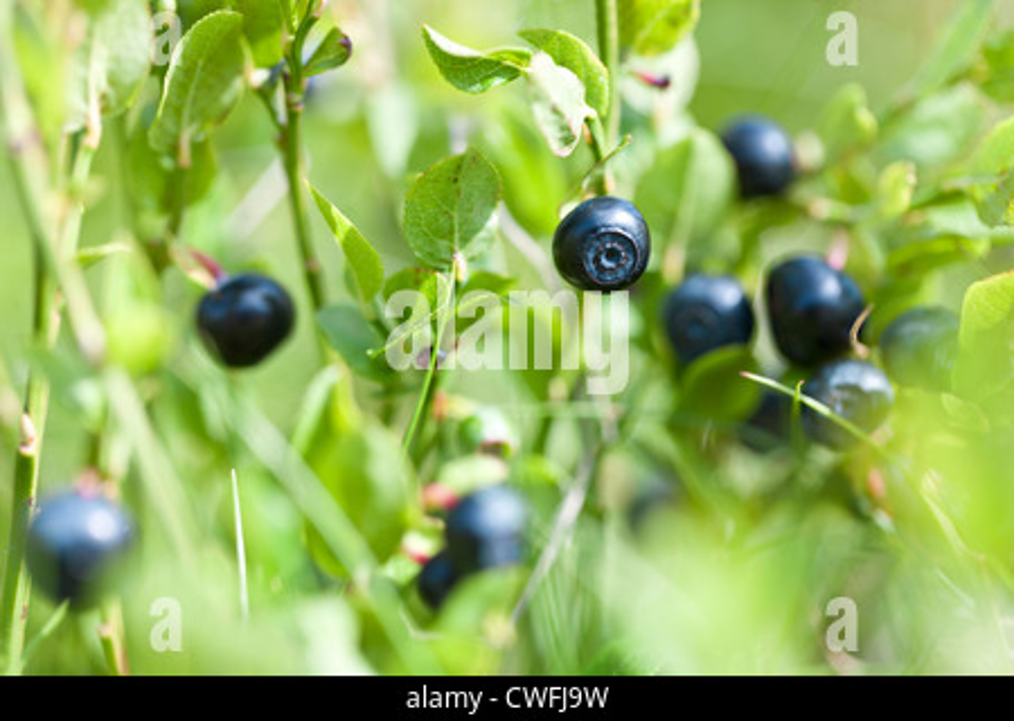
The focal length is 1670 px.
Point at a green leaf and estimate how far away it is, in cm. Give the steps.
Position in the image: (366, 490)
Endpoints: (361, 426), (381, 562)
Size in pixels = √((381 - 361)² + (562 - 426)²) = 137 px
True size ≈ 1.1 cm
Distance from the camera = focal length × true size / size in pixels = 1670 × 1.1 / 137 = 13.4 cm
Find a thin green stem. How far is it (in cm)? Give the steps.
Position in the image: (298, 163)
Endpoints: (300, 23), (314, 309)
Size in pixels = √((314 - 300)² + (309 - 23)²) = 286 px
True size ≈ 2.3 cm
Distance from the camera = focal length × true size / size in pixels = 1670 × 2.3 / 286 = 13.4 cm
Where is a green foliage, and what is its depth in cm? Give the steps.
Position in the image: (199, 84)
Endpoints: (170, 152), (230, 12)
Size in pixels = √((230 - 170)² + (152 - 12)²) = 152 px
True size ≈ 1.2 cm
Distance from the camera = focal length × true size / size in pixels = 1670 × 1.2 / 152 = 13.2 cm
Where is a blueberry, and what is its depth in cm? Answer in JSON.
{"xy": [77, 548], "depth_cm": 11.9}
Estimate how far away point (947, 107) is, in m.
0.159
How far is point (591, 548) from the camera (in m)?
0.157
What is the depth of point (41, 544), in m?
0.120
